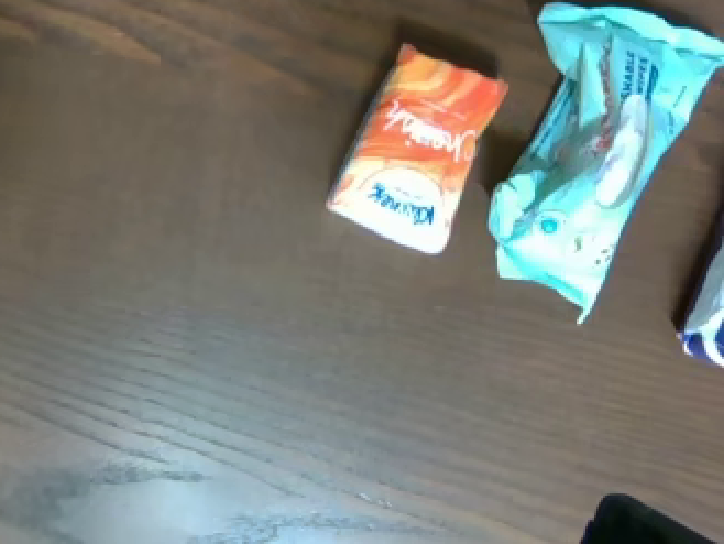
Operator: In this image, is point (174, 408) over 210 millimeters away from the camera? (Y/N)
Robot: Y
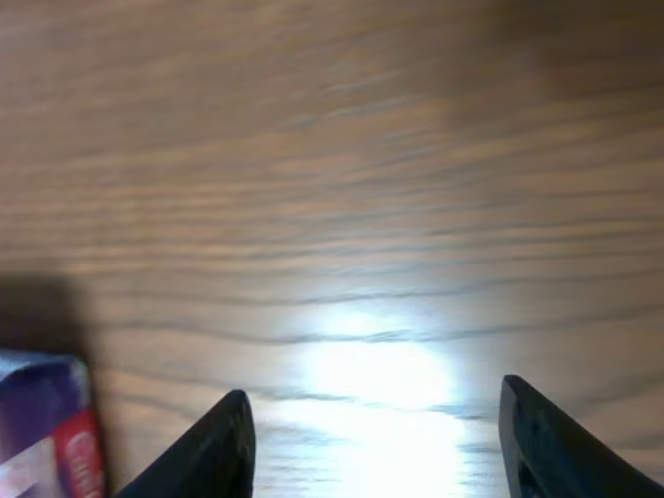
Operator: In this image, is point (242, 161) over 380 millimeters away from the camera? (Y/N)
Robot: N
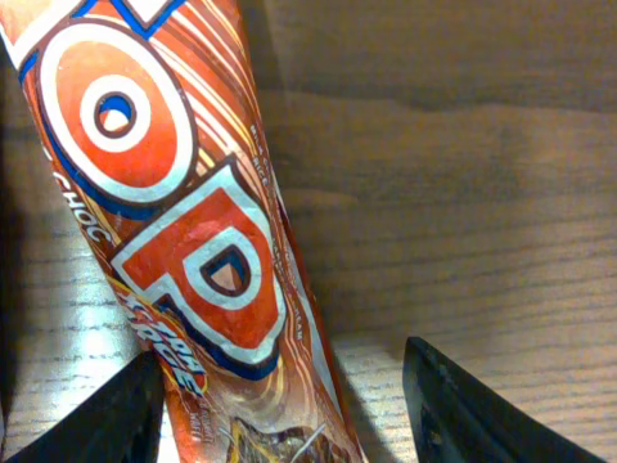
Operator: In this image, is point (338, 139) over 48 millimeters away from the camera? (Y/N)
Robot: Y
